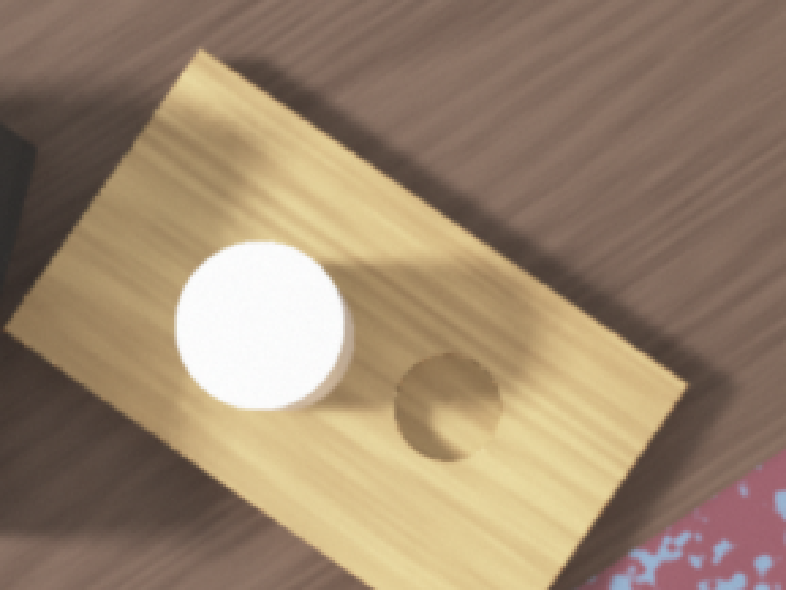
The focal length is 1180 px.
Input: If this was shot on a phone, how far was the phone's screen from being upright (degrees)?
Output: 83
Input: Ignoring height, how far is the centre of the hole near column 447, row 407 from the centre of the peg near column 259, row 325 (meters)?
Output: 0.04
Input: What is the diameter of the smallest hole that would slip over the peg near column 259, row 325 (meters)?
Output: 0.04
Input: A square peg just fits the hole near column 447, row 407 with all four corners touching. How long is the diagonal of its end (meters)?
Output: 0.03
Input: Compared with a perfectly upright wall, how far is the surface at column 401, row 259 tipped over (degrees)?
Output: 90
